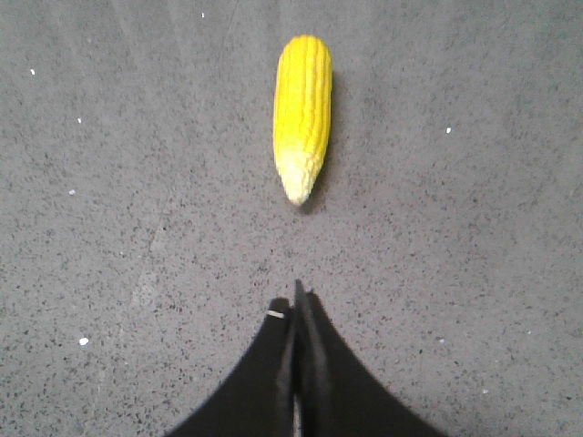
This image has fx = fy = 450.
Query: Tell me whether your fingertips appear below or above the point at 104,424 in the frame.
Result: Above.
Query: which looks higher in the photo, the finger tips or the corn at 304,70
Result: The corn at 304,70.
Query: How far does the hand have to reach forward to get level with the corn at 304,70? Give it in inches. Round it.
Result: Approximately 12 inches.
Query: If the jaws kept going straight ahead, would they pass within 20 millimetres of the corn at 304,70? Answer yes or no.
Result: No.
